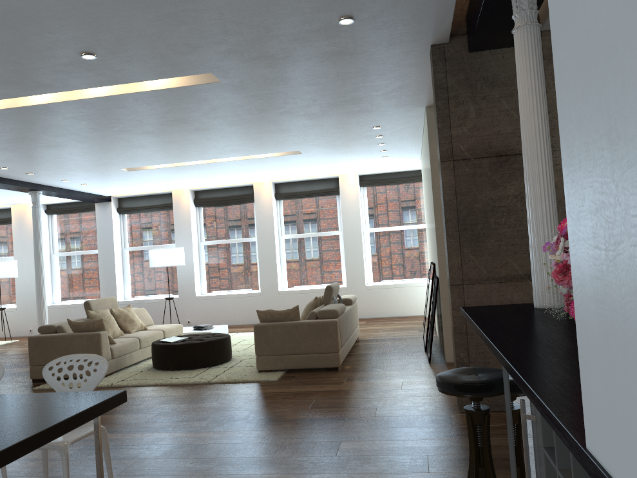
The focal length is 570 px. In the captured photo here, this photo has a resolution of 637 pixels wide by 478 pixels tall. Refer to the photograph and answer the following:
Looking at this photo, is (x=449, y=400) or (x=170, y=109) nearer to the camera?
(x=449, y=400)

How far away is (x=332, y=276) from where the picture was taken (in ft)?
40.1

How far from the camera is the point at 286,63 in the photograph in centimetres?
488

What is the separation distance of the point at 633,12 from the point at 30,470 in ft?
14.5

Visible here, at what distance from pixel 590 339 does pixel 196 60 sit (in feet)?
14.1

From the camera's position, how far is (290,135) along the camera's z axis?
773cm

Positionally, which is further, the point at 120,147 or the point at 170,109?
the point at 120,147

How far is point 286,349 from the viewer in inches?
263

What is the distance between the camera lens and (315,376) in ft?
21.0

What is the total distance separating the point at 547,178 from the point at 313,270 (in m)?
9.13

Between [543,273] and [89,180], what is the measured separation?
885cm

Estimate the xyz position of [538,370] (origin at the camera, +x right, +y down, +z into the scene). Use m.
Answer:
(0.66, 0.40, 1.72)

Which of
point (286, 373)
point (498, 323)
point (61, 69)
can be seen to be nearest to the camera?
point (498, 323)

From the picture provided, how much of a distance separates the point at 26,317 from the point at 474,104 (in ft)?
38.9

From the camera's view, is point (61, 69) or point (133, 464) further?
point (61, 69)

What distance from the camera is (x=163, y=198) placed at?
12820 mm

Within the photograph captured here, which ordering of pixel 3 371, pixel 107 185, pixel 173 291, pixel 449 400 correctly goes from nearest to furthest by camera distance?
pixel 3 371
pixel 449 400
pixel 107 185
pixel 173 291

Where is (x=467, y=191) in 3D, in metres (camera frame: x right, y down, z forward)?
(1.20, -0.39, 4.61)

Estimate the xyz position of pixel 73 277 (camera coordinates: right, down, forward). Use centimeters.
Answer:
(-565, 90, 1319)

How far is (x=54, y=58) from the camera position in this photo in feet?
14.5

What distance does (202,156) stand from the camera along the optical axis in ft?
28.7

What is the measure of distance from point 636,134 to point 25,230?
560 inches

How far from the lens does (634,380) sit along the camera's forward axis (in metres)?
0.79
